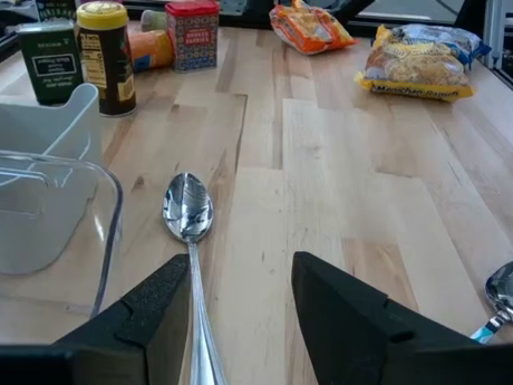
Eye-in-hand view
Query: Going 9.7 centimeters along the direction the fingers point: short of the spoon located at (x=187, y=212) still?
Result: Yep.
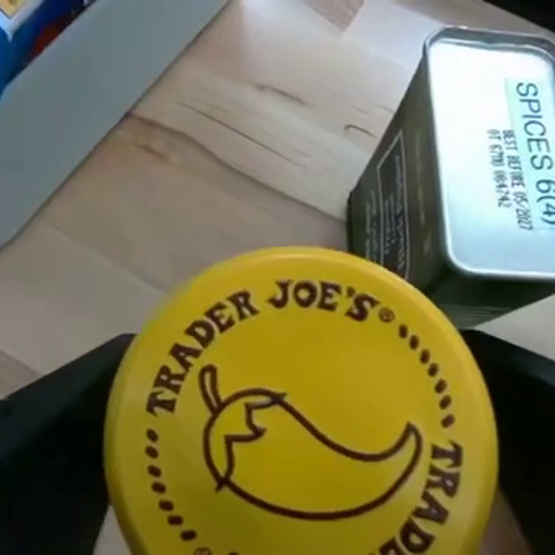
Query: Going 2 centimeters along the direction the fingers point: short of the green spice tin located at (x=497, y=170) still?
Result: Nope.
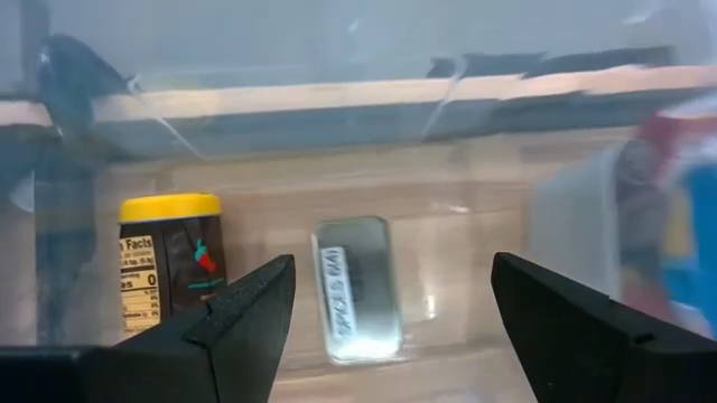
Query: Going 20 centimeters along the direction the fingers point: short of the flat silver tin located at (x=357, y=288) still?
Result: Nope.
